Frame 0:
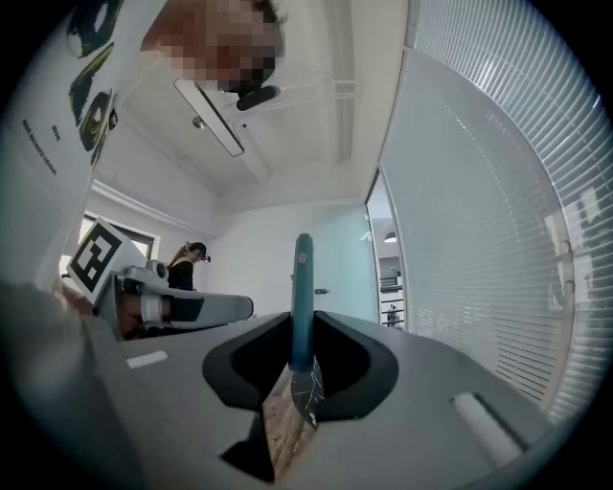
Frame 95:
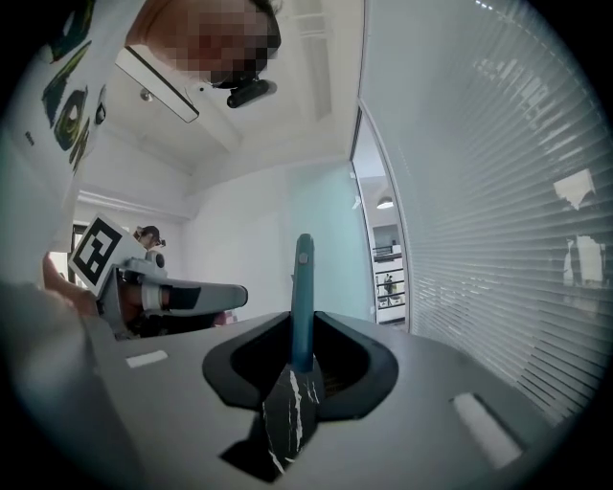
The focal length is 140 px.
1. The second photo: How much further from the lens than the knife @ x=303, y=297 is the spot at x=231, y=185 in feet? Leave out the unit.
6.7
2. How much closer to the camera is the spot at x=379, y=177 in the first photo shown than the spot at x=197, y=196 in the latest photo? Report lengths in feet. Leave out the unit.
2.0
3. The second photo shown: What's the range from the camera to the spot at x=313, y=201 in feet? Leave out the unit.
6.2
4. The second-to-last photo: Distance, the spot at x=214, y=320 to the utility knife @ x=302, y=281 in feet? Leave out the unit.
0.3
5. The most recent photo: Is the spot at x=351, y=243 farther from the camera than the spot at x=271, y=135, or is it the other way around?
spot at x=271, y=135
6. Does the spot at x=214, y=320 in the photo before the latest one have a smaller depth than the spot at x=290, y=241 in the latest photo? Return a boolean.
True
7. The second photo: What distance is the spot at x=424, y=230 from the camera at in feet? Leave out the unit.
1.9
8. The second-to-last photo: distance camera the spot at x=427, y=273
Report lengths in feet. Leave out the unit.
2.5
